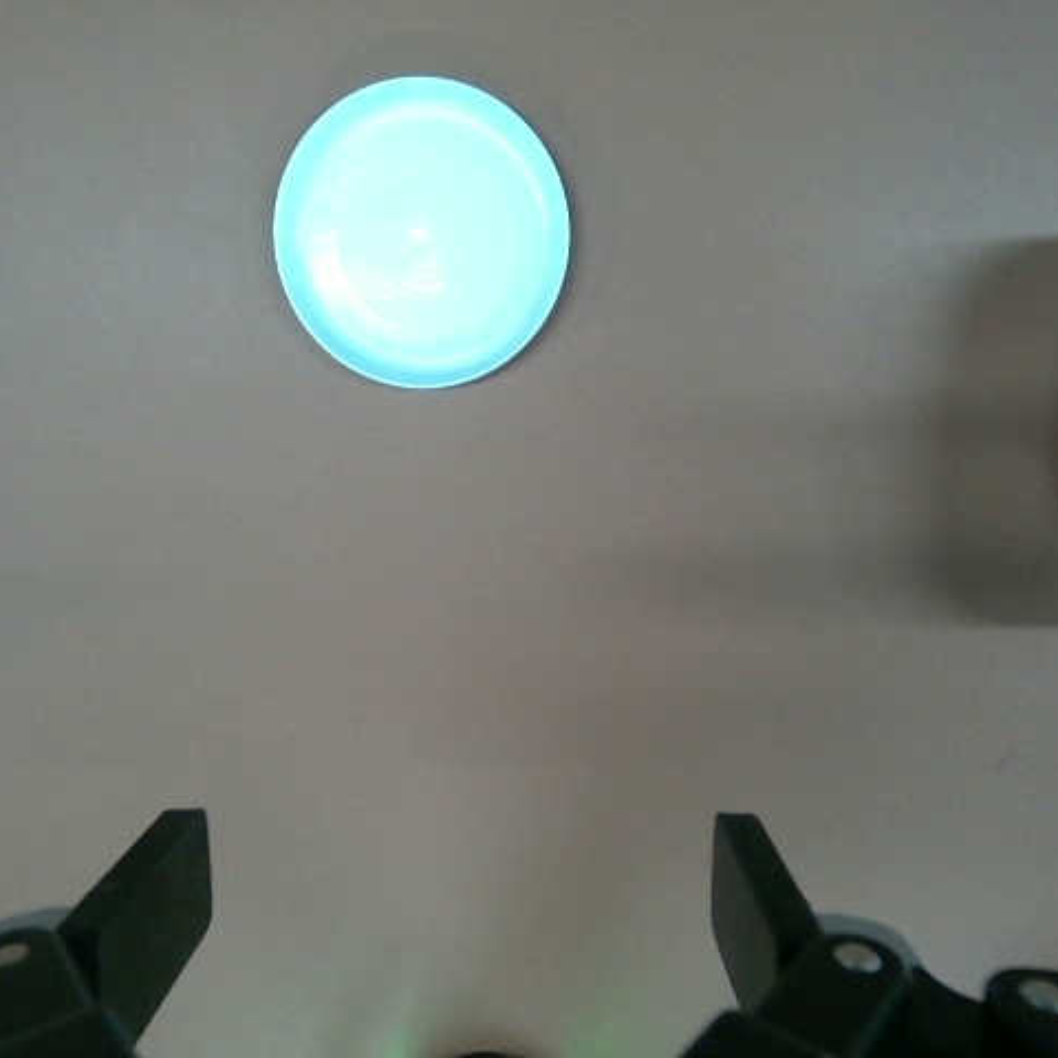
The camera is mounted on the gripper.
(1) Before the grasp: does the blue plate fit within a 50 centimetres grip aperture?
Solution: yes
